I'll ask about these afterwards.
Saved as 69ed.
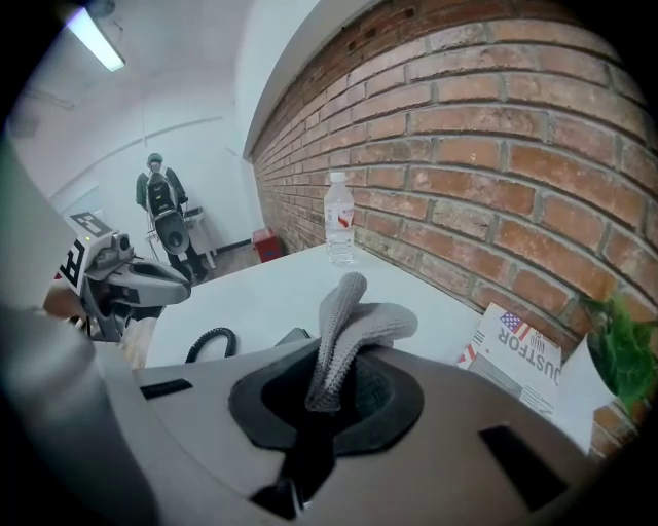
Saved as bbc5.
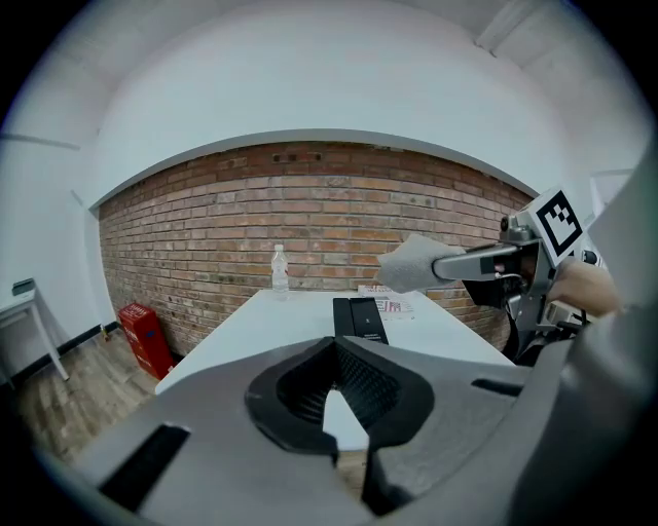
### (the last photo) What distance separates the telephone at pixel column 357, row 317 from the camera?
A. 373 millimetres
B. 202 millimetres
A.

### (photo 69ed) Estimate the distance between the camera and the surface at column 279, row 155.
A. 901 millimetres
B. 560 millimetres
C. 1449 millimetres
A.

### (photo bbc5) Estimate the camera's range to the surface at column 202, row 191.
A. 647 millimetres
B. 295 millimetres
A.

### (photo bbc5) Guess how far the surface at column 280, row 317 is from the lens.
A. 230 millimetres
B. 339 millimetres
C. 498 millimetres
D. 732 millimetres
C.

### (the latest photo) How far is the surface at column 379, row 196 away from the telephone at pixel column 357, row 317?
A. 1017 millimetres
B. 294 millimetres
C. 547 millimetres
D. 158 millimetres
C.

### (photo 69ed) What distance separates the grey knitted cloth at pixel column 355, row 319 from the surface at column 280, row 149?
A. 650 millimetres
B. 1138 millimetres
B.

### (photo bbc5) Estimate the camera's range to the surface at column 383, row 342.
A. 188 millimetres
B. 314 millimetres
B.

